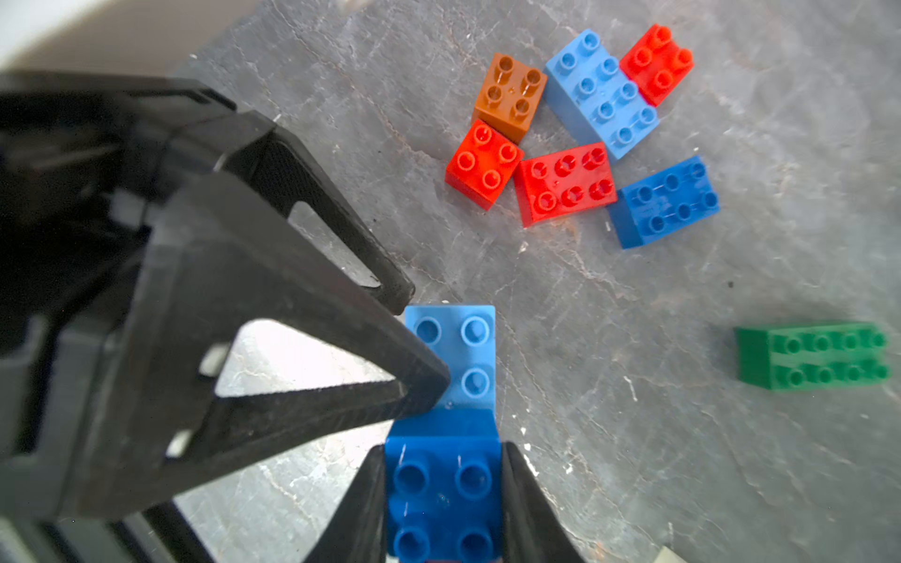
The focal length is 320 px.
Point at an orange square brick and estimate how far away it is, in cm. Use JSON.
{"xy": [514, 85], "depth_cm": 17.2}
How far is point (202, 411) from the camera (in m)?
0.062
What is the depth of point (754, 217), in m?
0.194
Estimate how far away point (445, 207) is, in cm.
18.7
